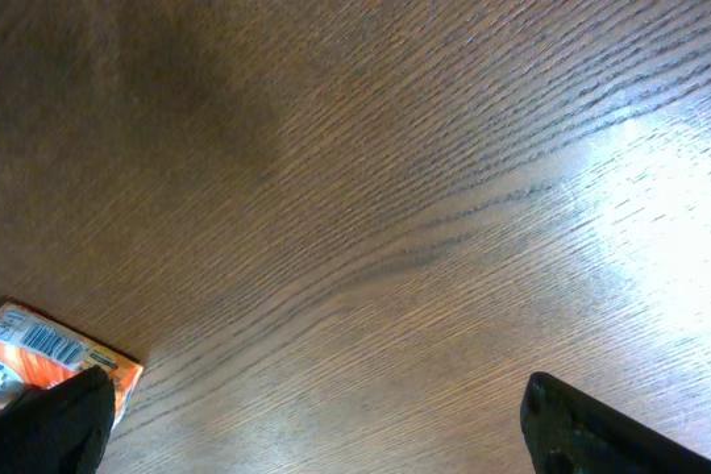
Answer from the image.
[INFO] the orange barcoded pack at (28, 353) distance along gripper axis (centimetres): 8.5
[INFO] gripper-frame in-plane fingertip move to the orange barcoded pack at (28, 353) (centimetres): left 13.5, down 6.1
